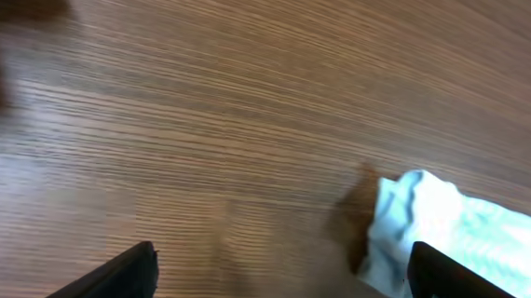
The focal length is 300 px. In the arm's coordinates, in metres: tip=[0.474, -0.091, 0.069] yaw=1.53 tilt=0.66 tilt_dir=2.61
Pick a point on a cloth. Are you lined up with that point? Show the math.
Cloth: at (503, 245)
Where the gripper would land, going straight down: (234, 225)
Gap right in the image: about 0.200 m
Gap up in the image: about -0.020 m
Image right, in the arm's axes = (cos(yaw), sin(yaw)) = (cos(1.53), sin(1.53)) = (0.041, 0.999)
Image up, in the arm's axes = (-sin(yaw), cos(yaw)) = (-0.999, 0.041)
Move = gap right * image right + gap up * image up = 0.200 * (0.041, 0.999) + (-0.020) * (-0.999, 0.041) = (0.028, 0.199) m
Goal = tip + move = (0.474, -0.091) + (0.028, 0.199) = (0.502, 0.108) m
Distance to move = sqrt(0.028^2 + 0.199^2) = 0.201 m
Lined up (within 0.02 m)? 0.201 >= 0.02, so no
